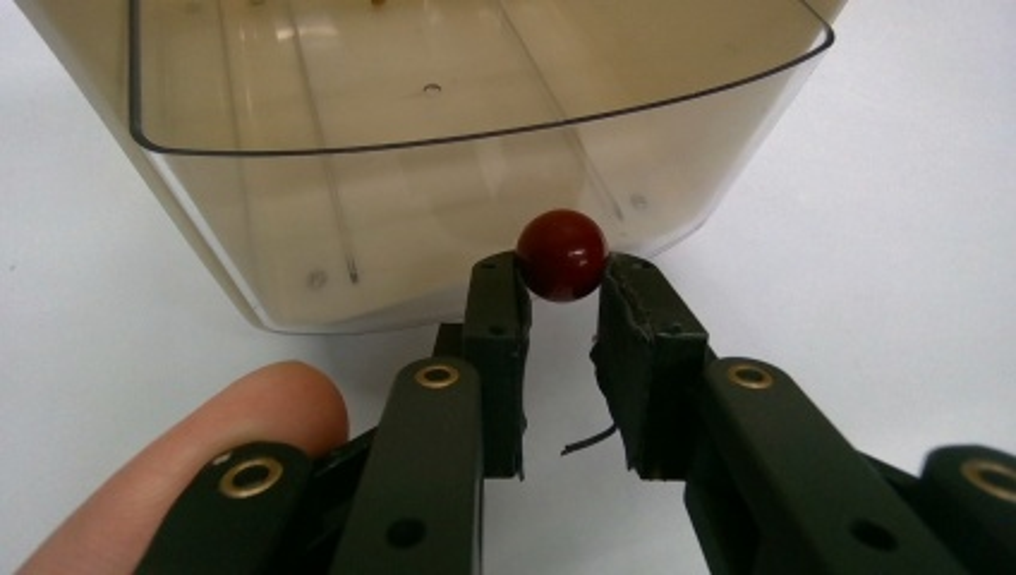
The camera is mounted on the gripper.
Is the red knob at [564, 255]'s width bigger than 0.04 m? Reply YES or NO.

NO

